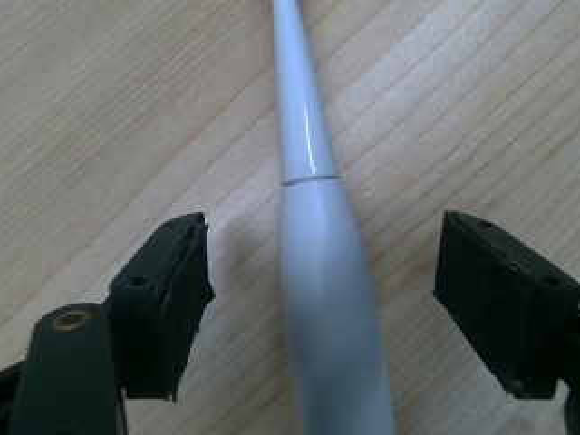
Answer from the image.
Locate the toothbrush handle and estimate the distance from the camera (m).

column 327, row 299, 0.094 m

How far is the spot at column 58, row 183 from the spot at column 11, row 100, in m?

0.034

